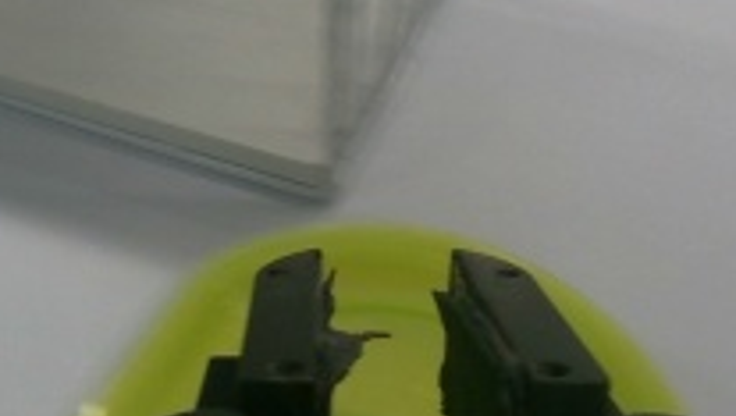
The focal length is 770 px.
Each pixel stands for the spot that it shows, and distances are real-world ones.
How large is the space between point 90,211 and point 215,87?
0.198 ft

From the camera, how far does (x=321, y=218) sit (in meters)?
0.248

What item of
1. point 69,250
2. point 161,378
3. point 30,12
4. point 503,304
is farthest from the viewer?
point 30,12

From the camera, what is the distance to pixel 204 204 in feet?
0.824

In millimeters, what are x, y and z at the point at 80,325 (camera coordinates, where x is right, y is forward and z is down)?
(-84, 217, 34)

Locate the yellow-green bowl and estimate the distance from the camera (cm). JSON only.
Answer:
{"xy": [158, 364], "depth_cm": 21.0}

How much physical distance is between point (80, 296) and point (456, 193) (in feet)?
0.407

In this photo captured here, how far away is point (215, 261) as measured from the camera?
236 mm

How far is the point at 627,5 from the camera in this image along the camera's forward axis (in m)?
0.334

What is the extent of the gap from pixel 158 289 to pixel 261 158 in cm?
5.4

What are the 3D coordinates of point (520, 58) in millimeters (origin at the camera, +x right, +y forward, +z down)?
(58, 308, -57)

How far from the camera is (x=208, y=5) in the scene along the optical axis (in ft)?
0.984

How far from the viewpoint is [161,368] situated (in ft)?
0.687

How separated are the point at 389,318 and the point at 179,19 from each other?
146 millimetres

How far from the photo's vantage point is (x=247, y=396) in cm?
7.8

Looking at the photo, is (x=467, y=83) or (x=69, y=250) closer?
(x=69, y=250)

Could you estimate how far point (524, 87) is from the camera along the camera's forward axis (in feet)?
0.974

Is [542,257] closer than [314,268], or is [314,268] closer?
[314,268]
